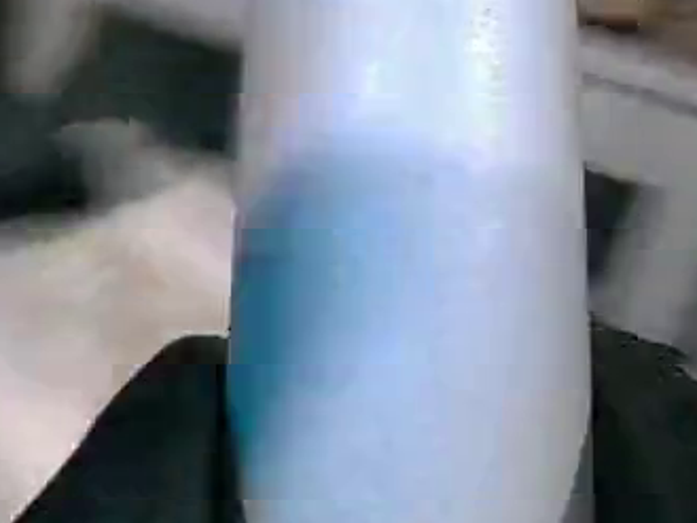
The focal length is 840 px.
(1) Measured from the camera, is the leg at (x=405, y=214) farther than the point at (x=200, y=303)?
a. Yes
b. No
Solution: b
